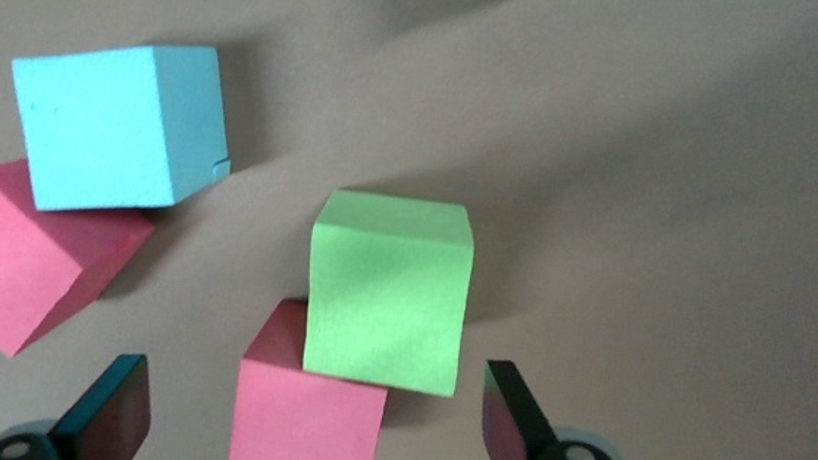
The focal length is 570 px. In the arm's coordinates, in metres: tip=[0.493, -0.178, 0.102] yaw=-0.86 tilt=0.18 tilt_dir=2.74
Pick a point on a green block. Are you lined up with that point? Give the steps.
Green block: at (392, 256)
Spot straight below the gripper: (347, 315)
Offset right in the picture ≈ 0.017 m
Offset up in the picture ≈ 0.023 m
Picture right, in the arm's axes = (cos(yaw), sin(yaw)) = (cos(-0.86), sin(-0.86)) = (0.652, -0.758)
Picture up, in the arm's axes = (-sin(yaw), cos(yaw)) = (0.758, 0.652)
Move = offset right × picture right + offset up × picture up = 0.017 × (0.652, -0.758) + 0.023 × (0.758, 0.652) = (0.029, 0.002) m
New position = tip + move = (0.493, -0.178) + (0.029, 0.002) = (0.522, -0.176) m
Distance to move = √(0.029² + 0.002²) = 0.029 m
Lined up (within 0.02 m)? 0.029 ≥ 0.02, so no
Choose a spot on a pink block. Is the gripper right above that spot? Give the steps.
Pink block: at (307, 428)
Spot straight below the gripper: (347, 315)
Offset right in the picture ≈ -0.018 m
Offset up in the picture ≈ -0.050 m
Picture right, in the arm's axes = (cos(yaw), sin(yaw)) = (cos(-0.86), sin(-0.86)) = (0.652, -0.758)
Picture up, in the arm's axes = (-sin(yaw), cos(yaw)) = (0.758, 0.652)
Move = offset right × picture right + offset up × picture up = -0.018 × (0.652, -0.758) + (-0.050) × (0.758, 0.652) = (-0.050, -0.019) m
New position = tip + move = (0.493, -0.178) + (-0.050, -0.019) = (0.443, -0.197) m
Distance to move = √((-0.050)² + (-0.019)²) = 0.053 m
Lined up (within 0.02 m)? 0.053 ≥ 0.02, so no
